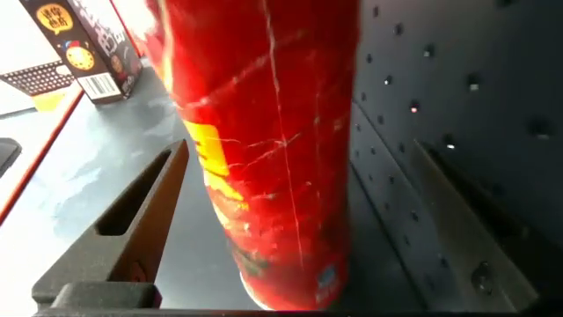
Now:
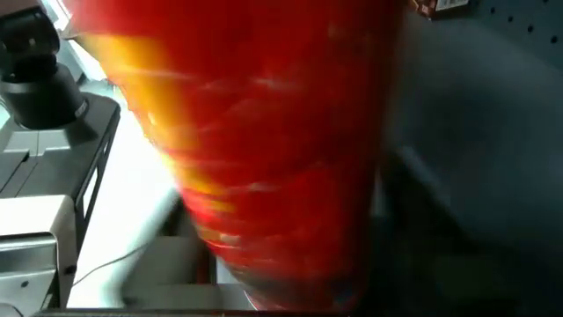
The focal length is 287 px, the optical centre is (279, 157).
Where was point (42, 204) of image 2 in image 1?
out of view
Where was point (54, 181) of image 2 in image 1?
out of view
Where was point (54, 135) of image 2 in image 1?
out of view
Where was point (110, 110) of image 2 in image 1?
[5, 152]
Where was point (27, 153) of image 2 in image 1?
out of view
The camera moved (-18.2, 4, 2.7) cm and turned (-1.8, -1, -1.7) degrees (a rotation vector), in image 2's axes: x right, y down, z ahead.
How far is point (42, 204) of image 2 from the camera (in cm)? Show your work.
In image 1: out of view, so can't triangulate
Depth ≈ 32.4 cm
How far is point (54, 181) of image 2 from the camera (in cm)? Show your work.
In image 1: out of view, so can't triangulate
Depth ≈ 35.2 cm
